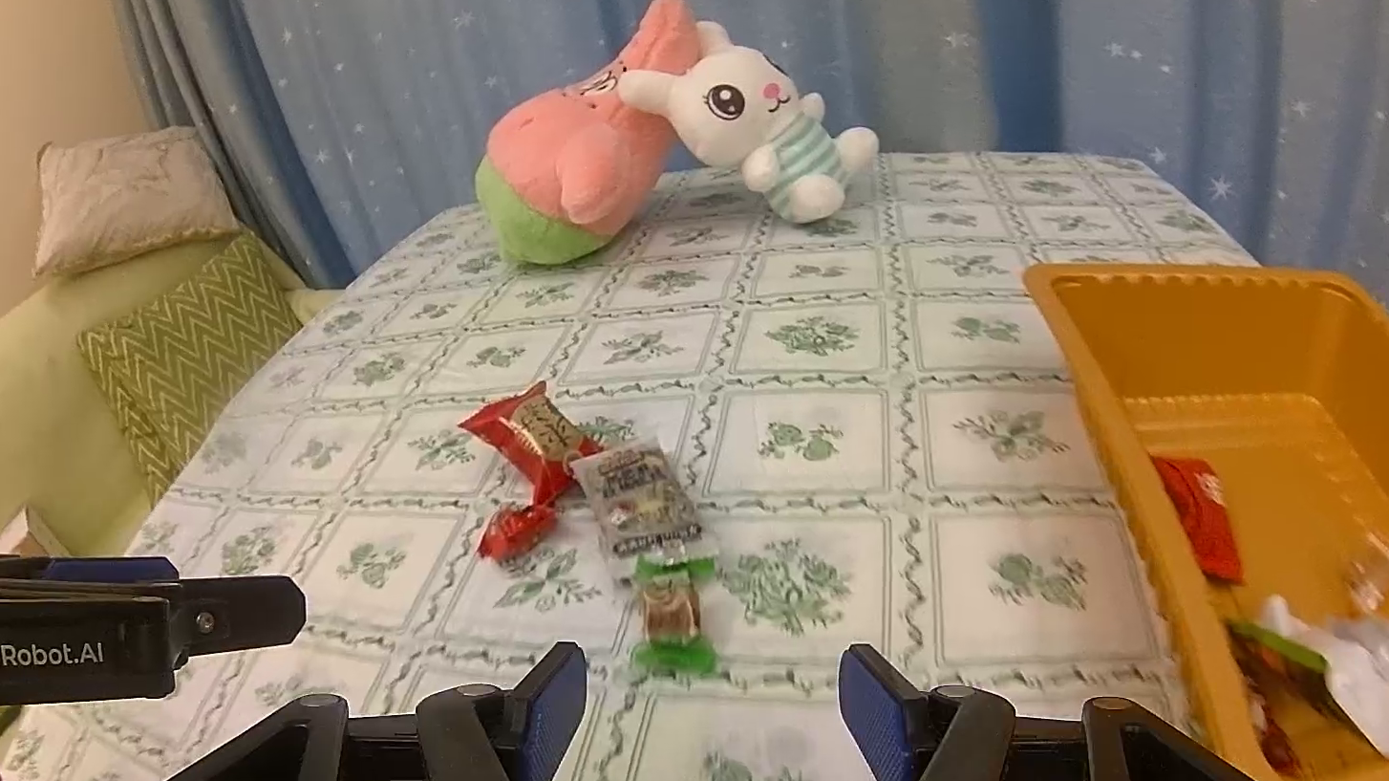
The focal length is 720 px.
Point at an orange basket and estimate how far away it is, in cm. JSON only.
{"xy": [1325, 419], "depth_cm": 27.3}
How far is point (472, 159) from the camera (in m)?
0.94
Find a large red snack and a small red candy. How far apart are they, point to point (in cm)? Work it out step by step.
Large red snack: pixel (523, 427), depth ~ 32.2 cm
Small red candy: pixel (513, 531), depth ~ 30.0 cm
Offset across the image ~ 4.7 cm
Depth offset = 32.2 - 30.0 = 2.2 cm
Distance = sqrt(offset across the image**2 + depth offset**2) = sqrt(4.7**2 + 2.2**2) = 5.2 cm
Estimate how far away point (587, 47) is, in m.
0.79
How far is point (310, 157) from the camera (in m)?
1.08
